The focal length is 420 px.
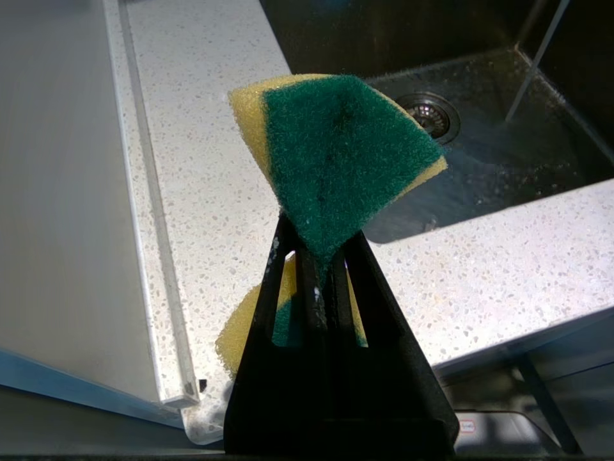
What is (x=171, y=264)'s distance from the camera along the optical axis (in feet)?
1.03

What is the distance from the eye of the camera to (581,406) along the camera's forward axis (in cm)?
90.1

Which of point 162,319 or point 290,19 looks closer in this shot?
point 162,319

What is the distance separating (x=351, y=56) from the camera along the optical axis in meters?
0.67

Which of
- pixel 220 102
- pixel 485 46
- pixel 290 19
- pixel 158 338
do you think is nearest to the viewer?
pixel 158 338

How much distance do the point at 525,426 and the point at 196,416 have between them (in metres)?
0.80

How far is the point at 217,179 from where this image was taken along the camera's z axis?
0.36m

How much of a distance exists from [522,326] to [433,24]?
0.54 m

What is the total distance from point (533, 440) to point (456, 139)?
0.59 metres

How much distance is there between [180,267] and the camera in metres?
0.32

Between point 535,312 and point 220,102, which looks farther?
point 220,102

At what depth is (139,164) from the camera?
1.089 feet

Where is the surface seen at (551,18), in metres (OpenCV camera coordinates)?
(0.393, -0.343, 0.701)

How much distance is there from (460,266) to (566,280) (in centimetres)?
8.1

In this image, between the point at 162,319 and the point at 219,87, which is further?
the point at 219,87

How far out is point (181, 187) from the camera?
357 millimetres

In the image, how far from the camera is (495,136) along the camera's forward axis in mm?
674

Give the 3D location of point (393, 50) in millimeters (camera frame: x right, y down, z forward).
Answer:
(139, -293, 692)

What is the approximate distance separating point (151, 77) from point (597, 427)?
1043 mm

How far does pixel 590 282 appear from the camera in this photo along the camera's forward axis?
0.32 metres

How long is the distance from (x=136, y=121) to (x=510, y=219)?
32.2cm

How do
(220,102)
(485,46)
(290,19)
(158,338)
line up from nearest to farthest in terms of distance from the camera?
1. (158,338)
2. (220,102)
3. (290,19)
4. (485,46)

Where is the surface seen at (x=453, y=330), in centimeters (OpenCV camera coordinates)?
(10.0, 6.9, 29.3)
